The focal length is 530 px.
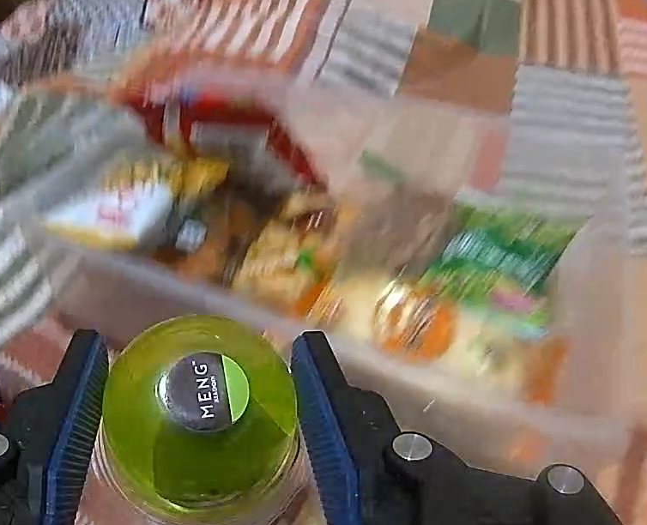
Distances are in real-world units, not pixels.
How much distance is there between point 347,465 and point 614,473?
17.7 centimetres

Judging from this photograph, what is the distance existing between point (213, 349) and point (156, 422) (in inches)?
0.86

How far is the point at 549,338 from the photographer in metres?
0.18

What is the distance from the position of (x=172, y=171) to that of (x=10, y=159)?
0.661 ft

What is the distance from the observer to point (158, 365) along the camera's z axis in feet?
0.39

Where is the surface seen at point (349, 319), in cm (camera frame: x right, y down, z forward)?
(0.9, 1.9, 18.1)

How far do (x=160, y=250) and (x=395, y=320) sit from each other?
0.341ft

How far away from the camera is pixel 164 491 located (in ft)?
0.36

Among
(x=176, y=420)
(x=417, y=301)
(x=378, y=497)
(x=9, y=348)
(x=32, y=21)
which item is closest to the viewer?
(x=378, y=497)

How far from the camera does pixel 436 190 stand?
244 millimetres

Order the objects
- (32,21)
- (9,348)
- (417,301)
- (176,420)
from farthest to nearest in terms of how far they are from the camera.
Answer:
(32,21)
(9,348)
(417,301)
(176,420)

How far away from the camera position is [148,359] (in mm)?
120

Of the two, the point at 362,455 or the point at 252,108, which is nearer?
the point at 362,455

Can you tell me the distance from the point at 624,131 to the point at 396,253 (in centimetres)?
32.5

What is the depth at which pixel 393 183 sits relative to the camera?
0.839 ft

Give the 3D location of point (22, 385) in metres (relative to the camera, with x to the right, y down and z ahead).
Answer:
(-0.141, 0.063, 0.222)

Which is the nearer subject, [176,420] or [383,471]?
[383,471]

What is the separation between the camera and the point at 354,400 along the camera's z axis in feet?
0.32

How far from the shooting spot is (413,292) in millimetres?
189

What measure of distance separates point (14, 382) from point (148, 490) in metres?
0.16

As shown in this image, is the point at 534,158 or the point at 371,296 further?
the point at 534,158

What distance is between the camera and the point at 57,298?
270 millimetres

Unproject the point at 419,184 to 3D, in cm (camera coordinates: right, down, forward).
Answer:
(4.6, -3.6, 25.0)
